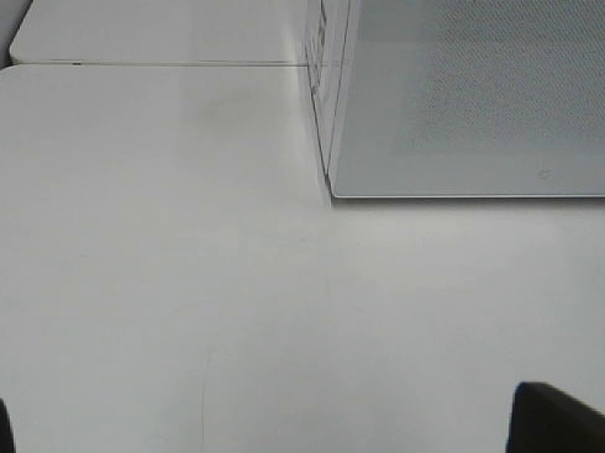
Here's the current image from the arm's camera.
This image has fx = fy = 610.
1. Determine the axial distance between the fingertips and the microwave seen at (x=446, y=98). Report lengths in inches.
14.6 in or so.
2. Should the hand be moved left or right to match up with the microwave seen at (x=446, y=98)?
Right, I think.
